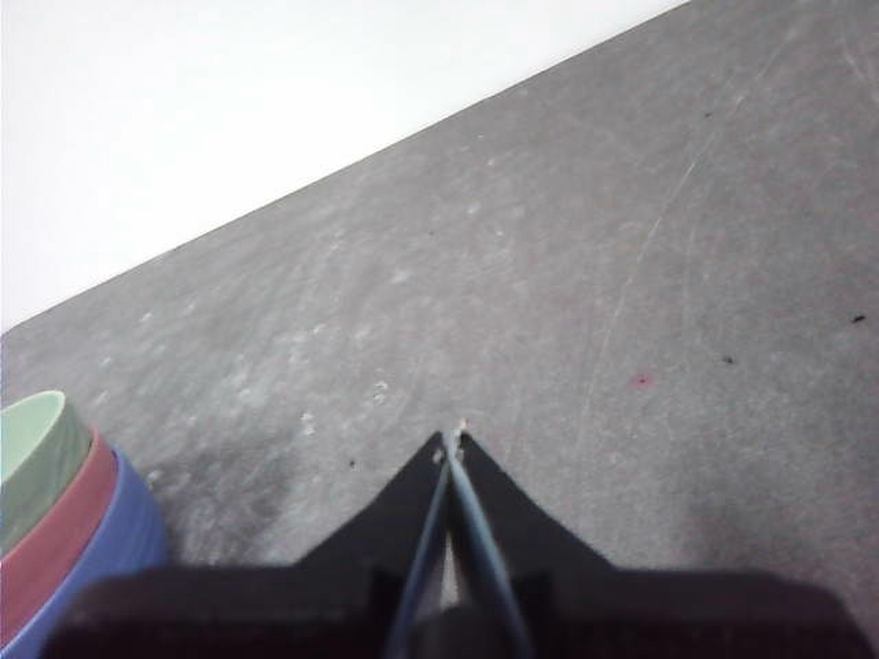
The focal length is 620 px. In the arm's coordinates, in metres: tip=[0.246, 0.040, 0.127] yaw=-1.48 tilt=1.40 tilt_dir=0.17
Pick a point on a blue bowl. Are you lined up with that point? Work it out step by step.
Blue bowl: at (127, 542)
Going straight down, the gripper lands: below the picture
Error right in the picture ≈ -0.187 m
Error up in the picture ≈ 0.084 m
Picture right, in the arm's axes = (cos(yaw), sin(yaw)) = (cos(-1.48), sin(-1.48)) = (0.091, -0.996)
Picture up, in the arm's axes = (-sin(yaw), cos(yaw)) = (0.996, 0.091)
Move = error right × picture right + error up × picture up = -0.187 × (0.091, -0.996) + 0.084 × (0.996, 0.091) = (0.067, 0.194) m
Target = tip + move = (0.246, 0.040) + (0.067, 0.194) = (0.313, 0.234) m
Distance to move = √(0.067² + 0.194²) = 0.205 m
Lined up (within 0.02 m)? 0.205 ≥ 0.02, so no
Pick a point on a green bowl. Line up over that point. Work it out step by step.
Green bowl: at (44, 435)
Going straight down, the gripper lands: below the picture
Error right in the picture ≈ -0.190 m
Error up in the picture ≈ 0.098 m
Picture right, in the arm's axes = (cos(yaw), sin(yaw)) = (cos(-1.48), sin(-1.48)) = (0.091, -0.996)
Picture up, in the arm's axes = (-sin(yaw), cos(yaw)) = (0.996, 0.091)
Move = error right × picture right + error up × picture up = -0.190 × (0.091, -0.996) + 0.098 × (0.996, 0.091) = (0.080, 0.198) m
Target = tip + move = (0.246, 0.040) + (0.080, 0.198) = (0.326, 0.238) m
Distance to move = √(0.080² + 0.198²) = 0.214 m
Lined up already (within 0.02 m)? 0.214 ≥ 0.02, so no
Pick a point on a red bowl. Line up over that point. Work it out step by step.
Red bowl: at (35, 566)
Going straight down, the gripper lands: below the picture
Error right in the picture ≈ -0.190 m
Error up in the picture ≈ 0.052 m
Picture right, in the arm's axes = (cos(yaw), sin(yaw)) = (cos(-1.48), sin(-1.48)) = (0.091, -0.996)
Picture up, in the arm's axes = (-sin(yaw), cos(yaw)) = (0.996, 0.091)
Move = error right × picture right + error up × picture up = -0.190 × (0.091, -0.996) + 0.052 × (0.996, 0.091) = (0.035, 0.194) m
Target = tip + move = (0.246, 0.040) + (0.035, 0.194) = (0.281, 0.234) m
Distance to move = √(0.035² + 0.194²) = 0.197 m
Lined up already (within 0.02 m)? 0.197 ≥ 0.02, so no
